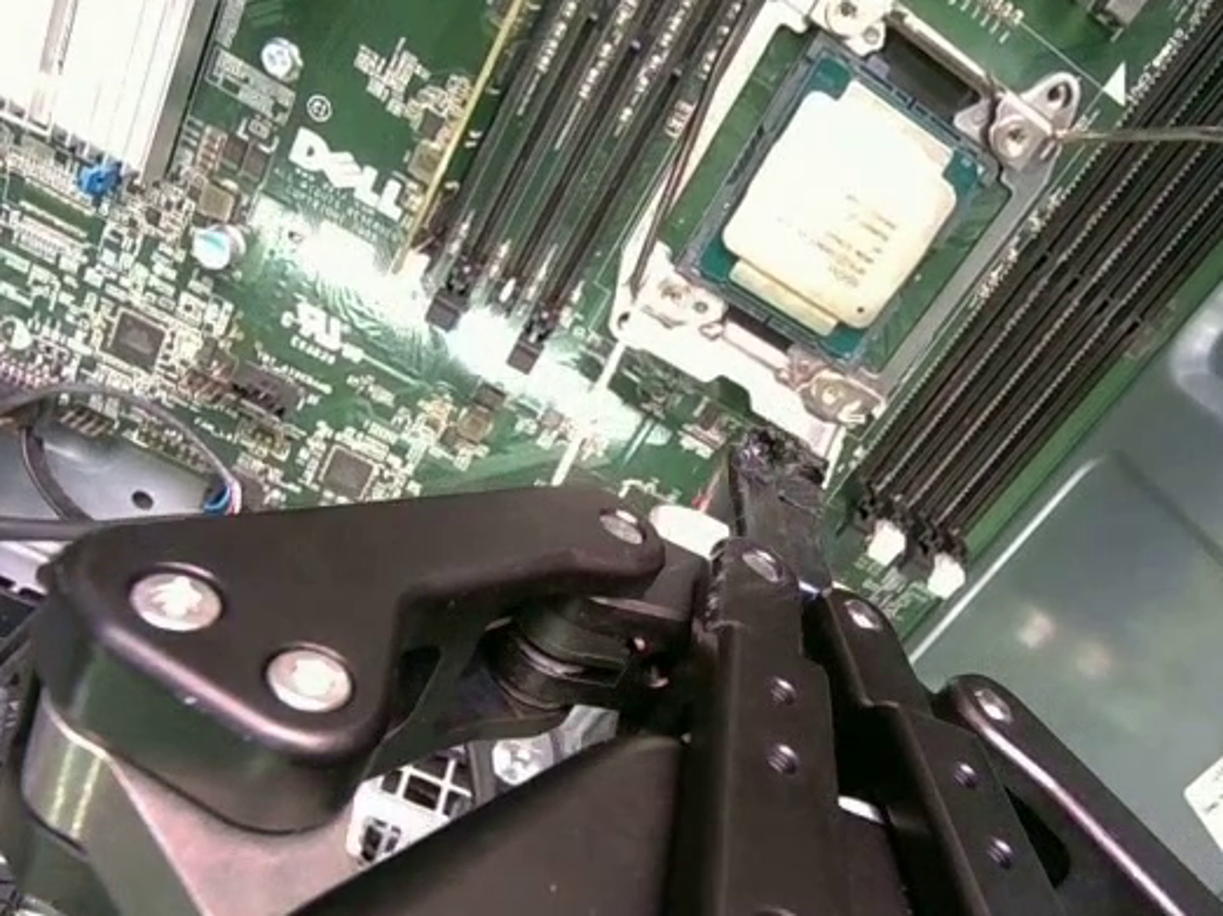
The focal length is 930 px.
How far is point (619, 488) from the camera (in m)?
0.25
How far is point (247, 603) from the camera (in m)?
0.07
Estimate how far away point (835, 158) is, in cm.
20.3
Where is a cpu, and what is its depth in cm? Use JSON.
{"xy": [844, 197], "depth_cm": 20.7}
